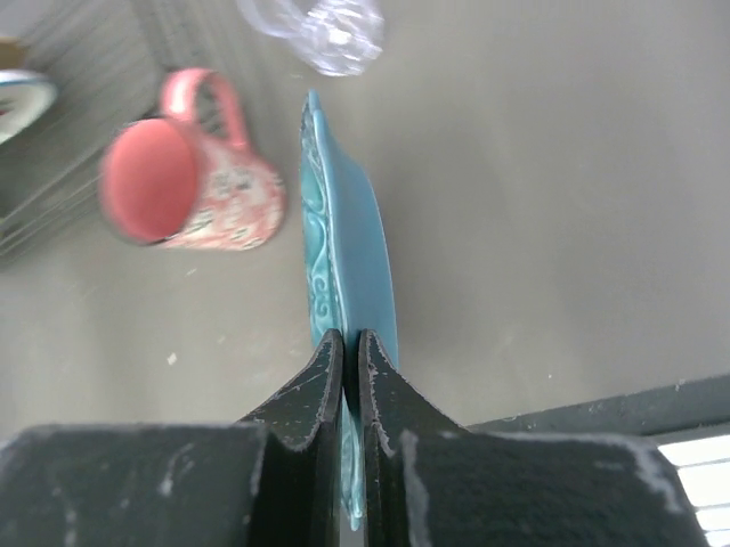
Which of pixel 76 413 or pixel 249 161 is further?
pixel 76 413

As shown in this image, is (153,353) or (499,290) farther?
(153,353)

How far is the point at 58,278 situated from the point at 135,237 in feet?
0.855

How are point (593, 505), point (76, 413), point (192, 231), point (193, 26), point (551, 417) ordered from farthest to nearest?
point (76, 413)
point (193, 26)
point (551, 417)
point (192, 231)
point (593, 505)

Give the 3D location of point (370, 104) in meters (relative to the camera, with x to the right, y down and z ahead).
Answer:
(0.004, -0.145, 0.373)

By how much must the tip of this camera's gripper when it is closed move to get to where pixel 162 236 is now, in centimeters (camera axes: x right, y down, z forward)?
(-13.4, -4.8, 15.3)

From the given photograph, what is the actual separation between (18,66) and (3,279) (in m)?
0.236

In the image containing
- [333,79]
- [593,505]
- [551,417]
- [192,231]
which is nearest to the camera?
[593,505]

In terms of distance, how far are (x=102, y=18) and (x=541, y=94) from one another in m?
0.443

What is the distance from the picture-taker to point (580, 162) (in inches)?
12.81

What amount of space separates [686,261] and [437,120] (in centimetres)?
20.7

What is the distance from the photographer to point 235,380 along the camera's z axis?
0.418 metres

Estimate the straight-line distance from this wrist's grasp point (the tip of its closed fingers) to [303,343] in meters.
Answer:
0.255

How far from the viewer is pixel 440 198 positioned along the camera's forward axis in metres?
0.357

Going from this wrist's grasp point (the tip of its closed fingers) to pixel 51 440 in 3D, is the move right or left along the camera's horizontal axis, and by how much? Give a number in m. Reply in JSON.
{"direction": "left", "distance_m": 0.020}

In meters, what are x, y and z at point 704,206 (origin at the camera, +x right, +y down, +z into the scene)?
(0.233, -0.048, 0.303)

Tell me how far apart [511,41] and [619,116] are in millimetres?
98

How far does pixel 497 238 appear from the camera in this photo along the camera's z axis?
344mm

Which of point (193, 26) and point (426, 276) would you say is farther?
point (193, 26)

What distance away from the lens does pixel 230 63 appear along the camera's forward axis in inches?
16.27

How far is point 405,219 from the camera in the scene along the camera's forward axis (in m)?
0.366

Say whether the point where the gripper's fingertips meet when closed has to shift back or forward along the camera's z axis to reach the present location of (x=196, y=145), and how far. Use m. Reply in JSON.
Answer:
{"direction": "forward", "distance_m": 0.143}

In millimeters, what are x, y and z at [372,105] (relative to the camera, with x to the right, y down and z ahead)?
(6, -144, 373)

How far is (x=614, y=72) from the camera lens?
31.8 cm

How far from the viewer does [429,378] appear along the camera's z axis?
36.3 cm

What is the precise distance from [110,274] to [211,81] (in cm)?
24.9

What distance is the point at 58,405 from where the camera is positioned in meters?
0.489
